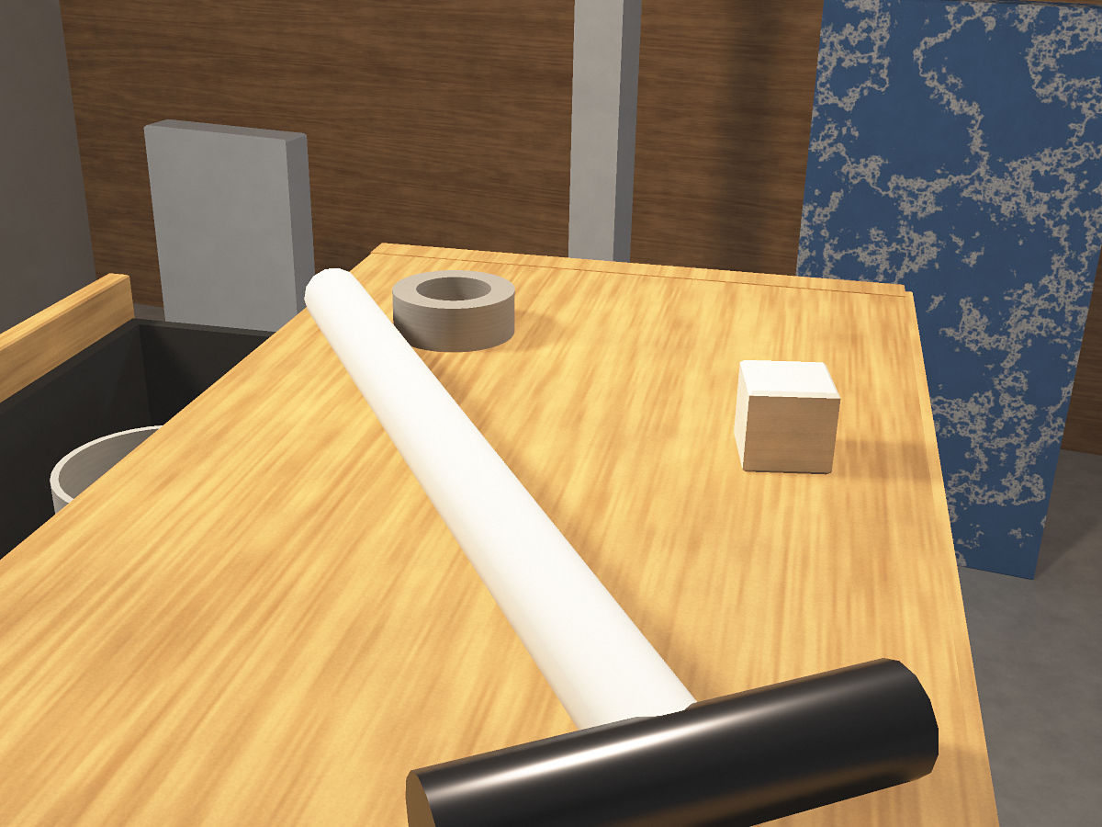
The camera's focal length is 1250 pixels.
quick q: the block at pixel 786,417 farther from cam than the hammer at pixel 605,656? yes
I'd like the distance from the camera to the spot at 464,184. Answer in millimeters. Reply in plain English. 3788 millimeters.
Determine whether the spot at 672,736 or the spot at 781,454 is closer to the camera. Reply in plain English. Closer: the spot at 672,736
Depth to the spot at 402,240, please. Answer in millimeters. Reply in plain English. Close to 3937 millimeters.
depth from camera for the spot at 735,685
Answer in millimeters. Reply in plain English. The depth is 311 millimeters.
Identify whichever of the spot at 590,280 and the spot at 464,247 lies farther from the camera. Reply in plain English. The spot at 464,247 is further away.
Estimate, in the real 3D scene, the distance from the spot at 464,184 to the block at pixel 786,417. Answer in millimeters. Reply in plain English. I get 3466 millimeters.
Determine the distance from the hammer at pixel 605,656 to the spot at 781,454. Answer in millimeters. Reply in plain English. They're about 156 millimeters apart.
